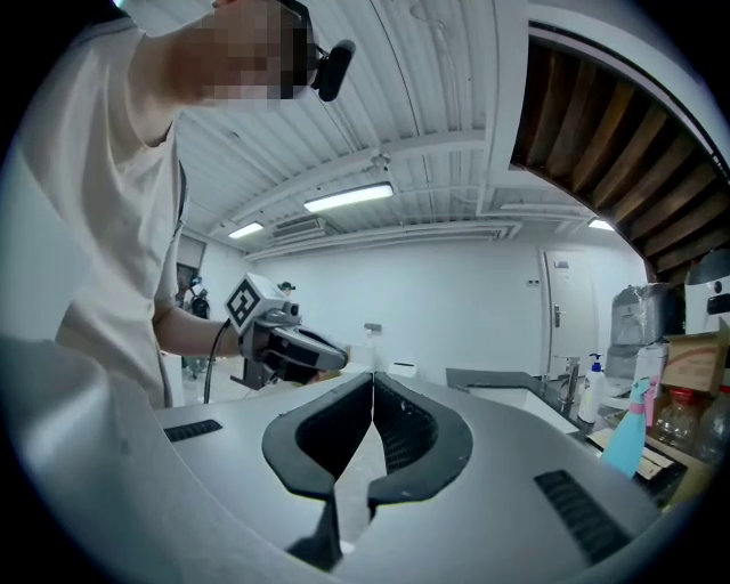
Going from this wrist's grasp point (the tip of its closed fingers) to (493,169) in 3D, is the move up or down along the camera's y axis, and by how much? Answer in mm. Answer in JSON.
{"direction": "up", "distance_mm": 1271}

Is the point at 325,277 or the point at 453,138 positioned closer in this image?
the point at 453,138

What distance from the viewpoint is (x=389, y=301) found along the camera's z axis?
9.349ft

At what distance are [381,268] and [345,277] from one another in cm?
73.9

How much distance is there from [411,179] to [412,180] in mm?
25

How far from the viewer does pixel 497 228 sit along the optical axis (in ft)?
6.87

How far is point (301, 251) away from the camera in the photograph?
3.80 meters

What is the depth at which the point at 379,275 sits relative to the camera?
3.00 meters

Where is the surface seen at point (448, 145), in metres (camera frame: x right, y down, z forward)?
(0.678, -1.316, 1.212)

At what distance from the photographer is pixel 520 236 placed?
221.8 cm

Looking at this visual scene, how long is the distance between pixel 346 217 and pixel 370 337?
84.54 inches

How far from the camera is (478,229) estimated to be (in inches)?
85.92

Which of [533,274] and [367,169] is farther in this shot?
[533,274]

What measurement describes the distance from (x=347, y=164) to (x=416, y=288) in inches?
78.13

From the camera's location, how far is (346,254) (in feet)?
10.91

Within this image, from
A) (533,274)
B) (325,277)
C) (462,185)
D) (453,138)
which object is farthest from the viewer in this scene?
(325,277)

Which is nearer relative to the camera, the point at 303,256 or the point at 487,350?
the point at 487,350

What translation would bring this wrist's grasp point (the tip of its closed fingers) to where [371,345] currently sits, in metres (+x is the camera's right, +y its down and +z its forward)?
(-0.035, 0.843, 2.644)

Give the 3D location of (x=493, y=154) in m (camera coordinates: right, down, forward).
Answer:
(1.102, -1.257, 1.147)

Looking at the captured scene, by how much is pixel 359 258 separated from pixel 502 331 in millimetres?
2671

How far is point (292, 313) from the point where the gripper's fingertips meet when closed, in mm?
208

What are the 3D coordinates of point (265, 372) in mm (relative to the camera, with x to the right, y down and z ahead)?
(-166, 125, 223)

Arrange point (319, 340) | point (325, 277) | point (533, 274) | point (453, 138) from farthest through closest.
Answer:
point (325, 277) > point (533, 274) > point (453, 138) > point (319, 340)

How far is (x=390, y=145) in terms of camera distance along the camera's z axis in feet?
4.66

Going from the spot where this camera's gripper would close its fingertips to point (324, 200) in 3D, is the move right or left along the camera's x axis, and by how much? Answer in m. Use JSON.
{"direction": "left", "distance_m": 0.600}

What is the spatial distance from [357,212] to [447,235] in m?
1.53

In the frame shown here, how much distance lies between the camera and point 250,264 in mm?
4283
